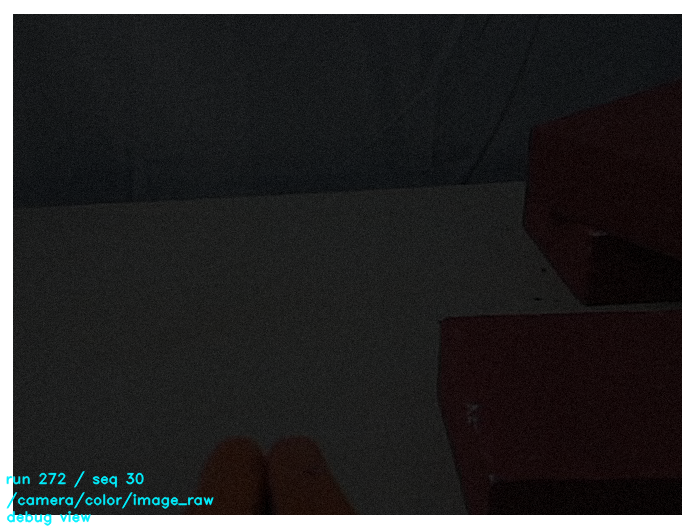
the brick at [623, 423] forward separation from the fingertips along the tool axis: 20.0cm
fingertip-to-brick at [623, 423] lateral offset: 14.8cm to the right
